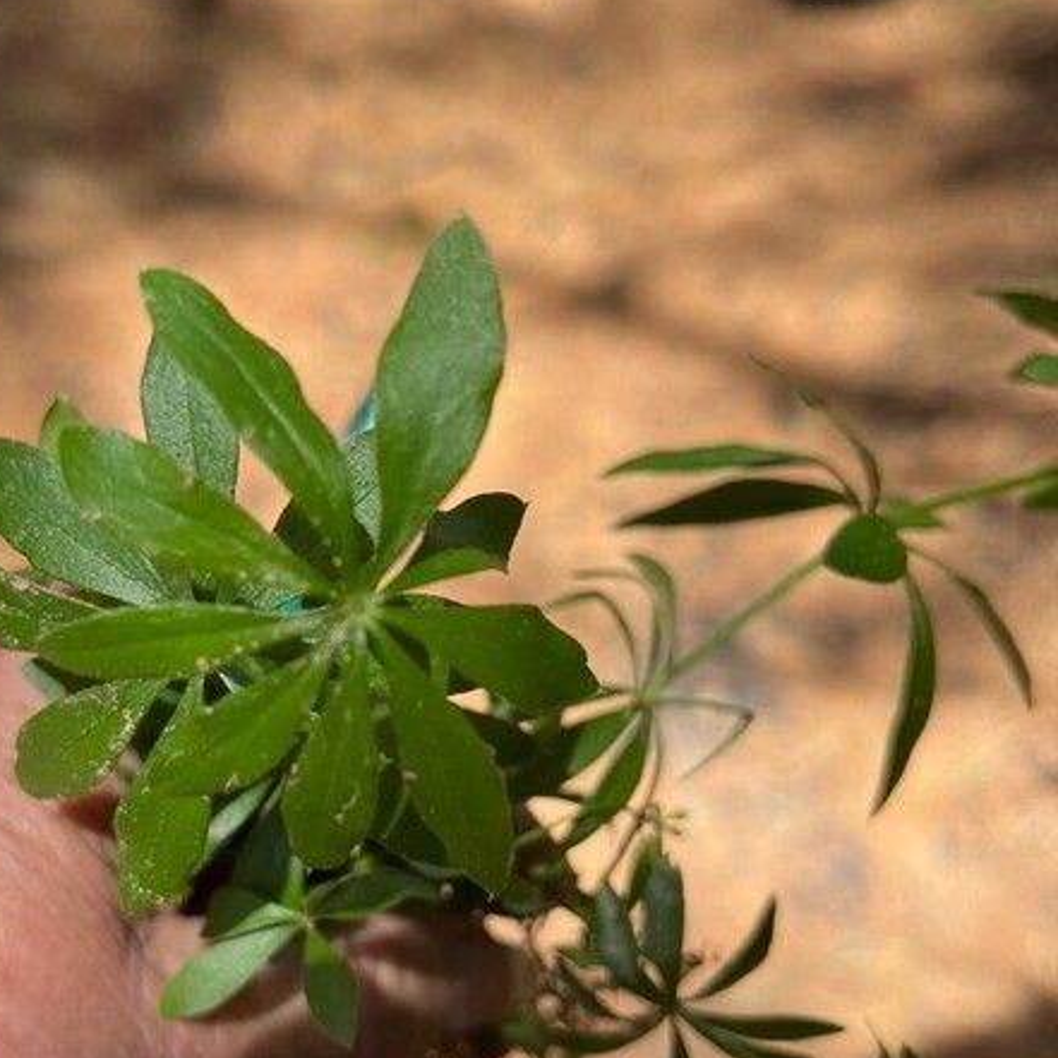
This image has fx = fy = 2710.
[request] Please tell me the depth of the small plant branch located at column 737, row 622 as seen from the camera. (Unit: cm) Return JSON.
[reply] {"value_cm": 37.3}
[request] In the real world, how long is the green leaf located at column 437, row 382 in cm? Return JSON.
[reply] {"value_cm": 3.9}
